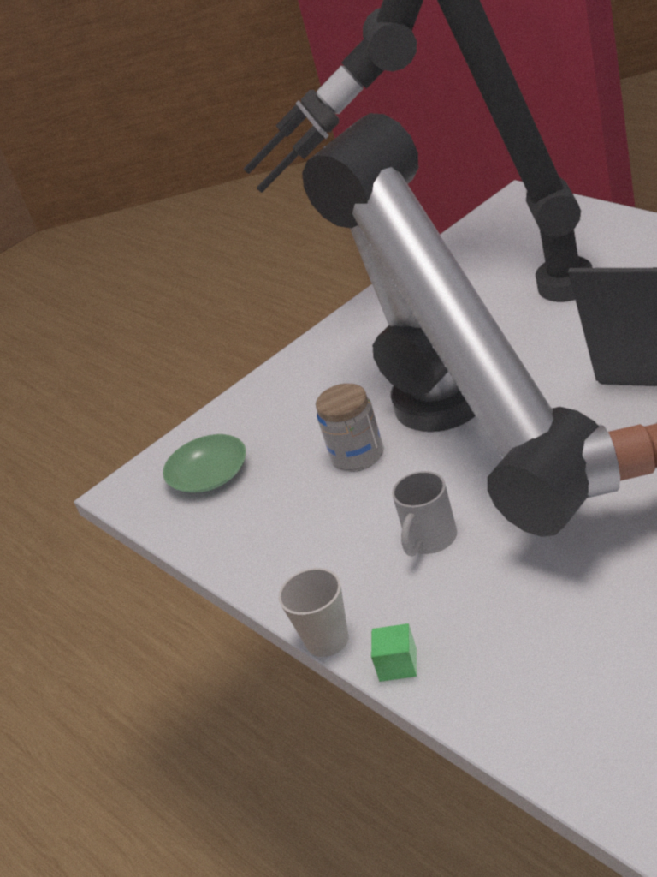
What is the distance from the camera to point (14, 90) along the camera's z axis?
404.6 centimetres

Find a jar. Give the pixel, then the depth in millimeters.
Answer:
(349, 427), 1728 millimeters

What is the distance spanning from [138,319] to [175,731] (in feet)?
5.170

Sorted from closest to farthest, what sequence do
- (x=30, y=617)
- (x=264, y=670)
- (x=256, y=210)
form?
(x=264, y=670)
(x=30, y=617)
(x=256, y=210)

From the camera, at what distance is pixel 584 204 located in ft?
7.204

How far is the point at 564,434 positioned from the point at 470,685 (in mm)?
303

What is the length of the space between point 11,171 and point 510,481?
315.0 cm

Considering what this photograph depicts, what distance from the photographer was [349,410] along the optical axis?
1718mm

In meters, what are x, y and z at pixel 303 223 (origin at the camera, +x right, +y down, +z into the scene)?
(-0.077, -0.654, 3.908)

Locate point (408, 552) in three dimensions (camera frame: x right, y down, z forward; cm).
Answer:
(9.8, 14.0, 157.2)

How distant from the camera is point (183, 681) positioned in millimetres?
2520

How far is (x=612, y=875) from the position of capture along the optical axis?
196.9 centimetres

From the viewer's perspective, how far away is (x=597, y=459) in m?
1.461

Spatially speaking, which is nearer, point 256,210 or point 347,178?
point 347,178

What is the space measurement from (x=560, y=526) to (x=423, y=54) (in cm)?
159.3

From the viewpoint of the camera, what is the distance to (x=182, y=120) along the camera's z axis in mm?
4136

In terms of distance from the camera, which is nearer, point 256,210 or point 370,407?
point 370,407

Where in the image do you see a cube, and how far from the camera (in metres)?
[393, 653], 1.439 metres

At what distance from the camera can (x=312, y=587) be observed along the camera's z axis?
5.023 ft
